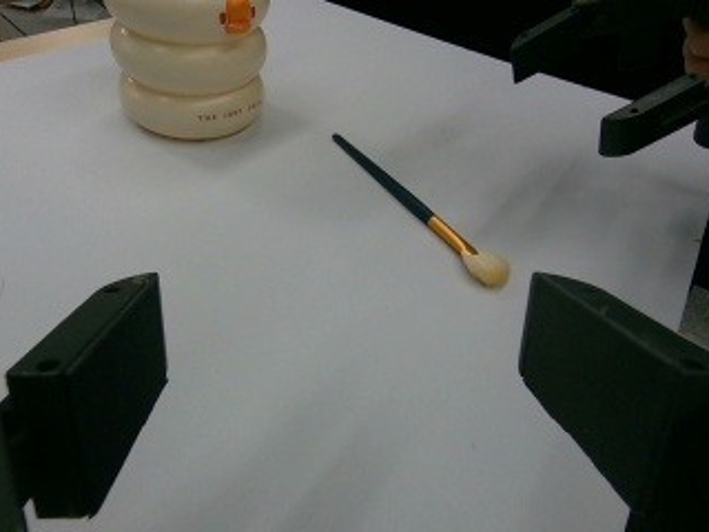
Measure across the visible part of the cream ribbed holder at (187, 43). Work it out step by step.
Physical size ≈ 8.8 cm
Opposite edges: (122, 69), (260, 69)
Size in the image = 260 − 122 = 138 px
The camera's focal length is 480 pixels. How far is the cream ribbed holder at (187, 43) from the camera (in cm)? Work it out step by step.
Distance = focal length × physical size / size in the image = 480 × 8.8 / 138 = 30.6 cm
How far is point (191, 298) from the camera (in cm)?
23.4
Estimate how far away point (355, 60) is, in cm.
46.7
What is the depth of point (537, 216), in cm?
31.2
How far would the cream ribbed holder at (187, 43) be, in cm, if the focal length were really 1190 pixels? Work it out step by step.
Distance = focal length × physical size / size in the image = 1190 × 8.8 / 138 = 75.9 cm
